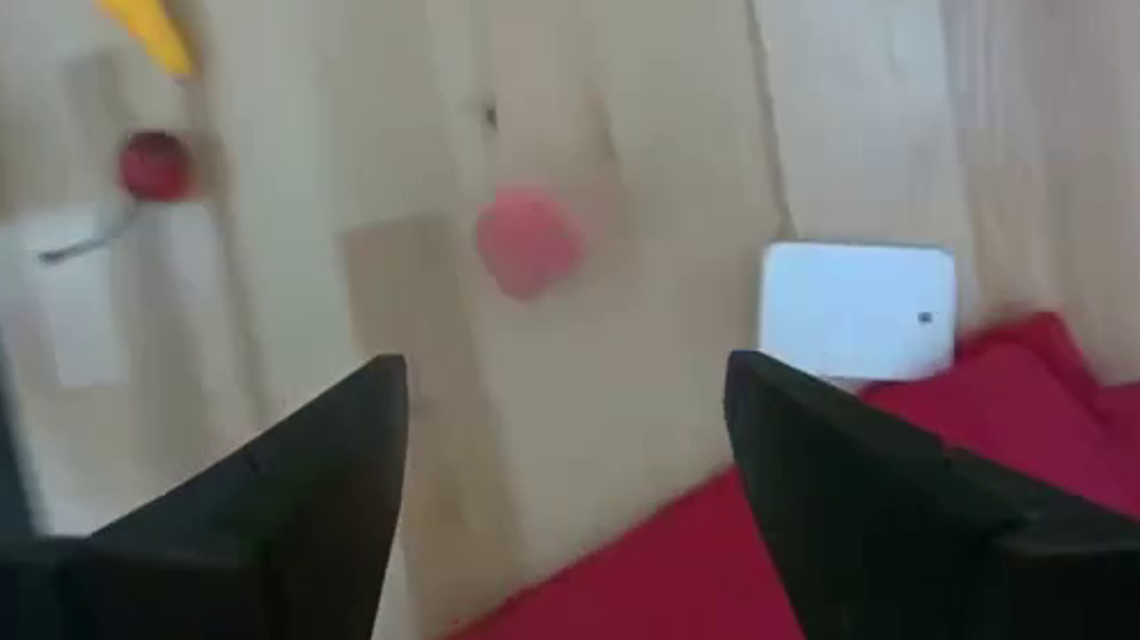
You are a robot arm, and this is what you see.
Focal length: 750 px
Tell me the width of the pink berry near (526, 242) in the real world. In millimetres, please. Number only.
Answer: 29
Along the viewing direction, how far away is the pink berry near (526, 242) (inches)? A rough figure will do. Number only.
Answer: 9
